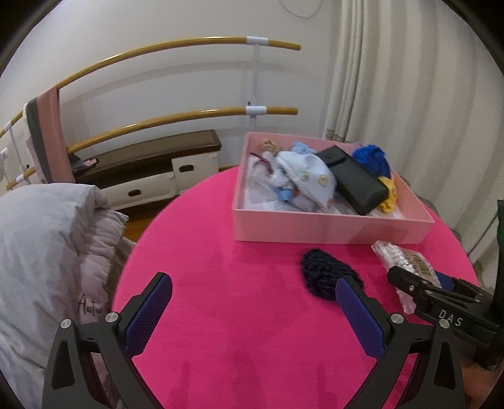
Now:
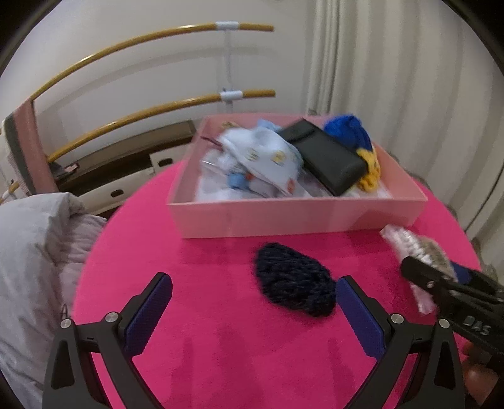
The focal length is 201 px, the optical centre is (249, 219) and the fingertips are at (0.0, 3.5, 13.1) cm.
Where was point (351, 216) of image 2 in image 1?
[373, 232]
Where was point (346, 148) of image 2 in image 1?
[371, 175]
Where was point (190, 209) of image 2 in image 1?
[253, 215]
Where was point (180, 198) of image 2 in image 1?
[238, 205]
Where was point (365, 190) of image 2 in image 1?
[383, 212]
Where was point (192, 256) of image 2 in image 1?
[246, 255]
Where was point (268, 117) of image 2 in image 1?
[302, 139]
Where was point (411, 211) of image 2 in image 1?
[419, 231]
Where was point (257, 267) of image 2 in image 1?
[303, 267]
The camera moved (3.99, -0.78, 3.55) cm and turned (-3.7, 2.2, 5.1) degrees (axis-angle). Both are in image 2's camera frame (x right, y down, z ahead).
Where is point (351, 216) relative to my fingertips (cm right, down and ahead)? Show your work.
Match in image 1: (373, 232)
Lens distortion: too large to triangulate
Depth: about 17.5 cm
Right of the camera: about 9.8 cm
Down from the camera: about -0.4 cm
Offset = (right, down, depth) - fingertips = (9.8, -0.4, 17.5) - (0.0, 3.5, 13.1) = (9.8, -3.9, 4.4) cm
Would closing now pinch that exact spot? no
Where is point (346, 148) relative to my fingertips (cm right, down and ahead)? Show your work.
Match in image 1: (371, 175)
Lens distortion: too large to triangulate
Depth: about 16.1 cm
Right of the camera: about 9.0 cm
Down from the camera: about -6.6 cm
Offset = (right, down, depth) - fingertips = (9.0, -6.6, 16.1) - (0.0, 3.5, 13.1) = (9.0, -10.1, 3.0) cm
Would closing now pinch that exact spot? no
